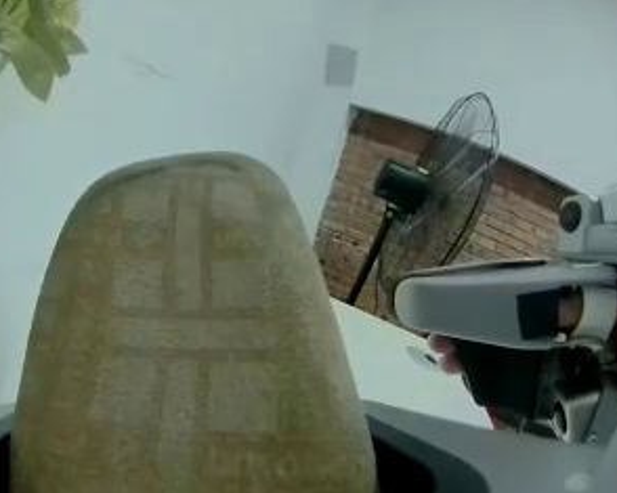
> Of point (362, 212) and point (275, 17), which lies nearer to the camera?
Point (275, 17).
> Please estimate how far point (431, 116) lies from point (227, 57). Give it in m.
1.28 m.
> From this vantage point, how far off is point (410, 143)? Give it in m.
1.77 m.
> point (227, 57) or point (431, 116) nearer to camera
Point (227, 57).
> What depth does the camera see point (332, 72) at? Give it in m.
1.54 m.
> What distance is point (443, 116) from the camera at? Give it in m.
1.55 m.
